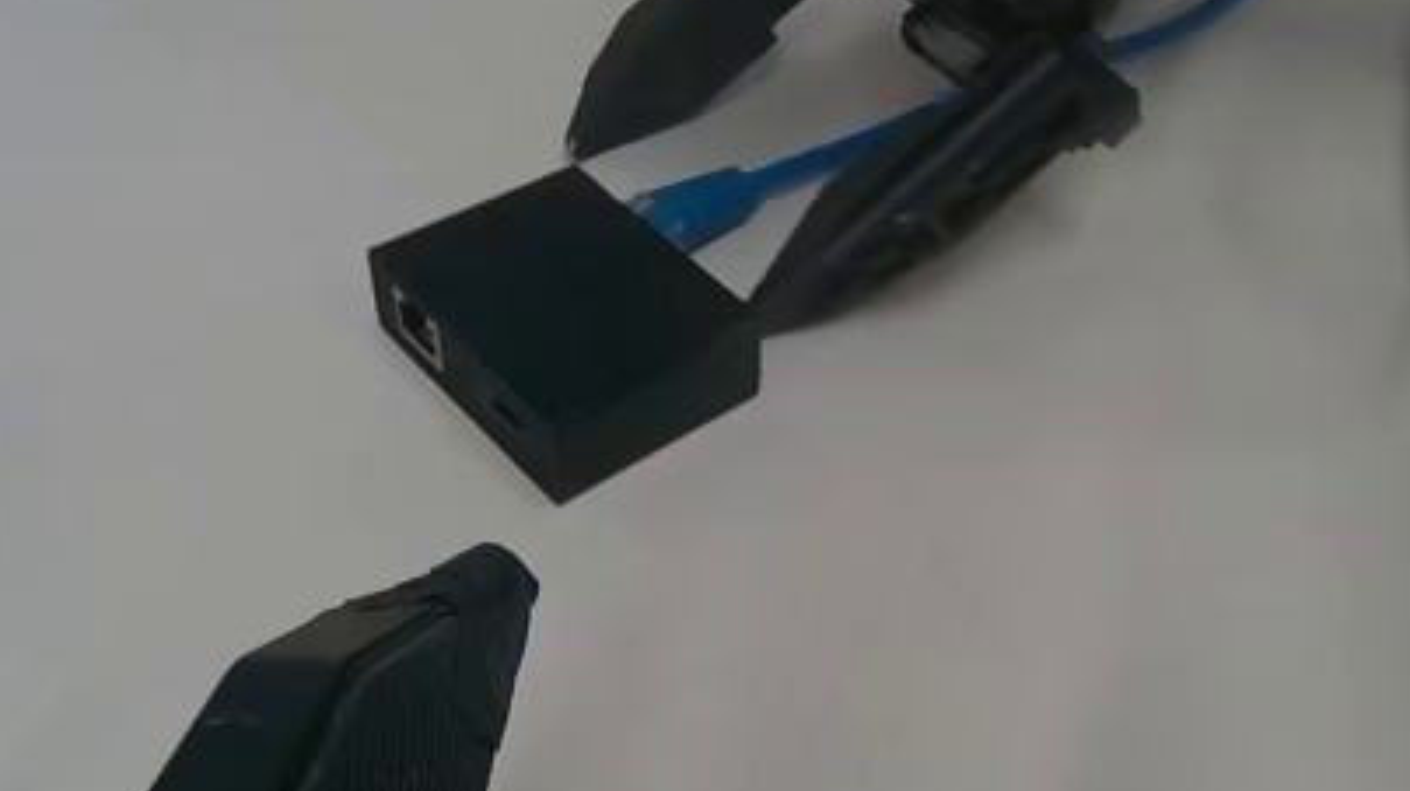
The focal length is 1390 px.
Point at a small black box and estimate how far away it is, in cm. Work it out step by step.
Location: (565, 323)
Edge pixels: (464, 214), (679, 434)
Size in the image = sqrt((679 - 464)**2 + (434 - 214)**2) = 308 px
Physical size ~ 5.4 cm
Distance = focal length * physical size / size in the image = 1390 * 5.4 / 308 = 24.4 cm
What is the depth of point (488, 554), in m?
0.106
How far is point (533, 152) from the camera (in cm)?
27.7
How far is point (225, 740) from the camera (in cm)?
7.0
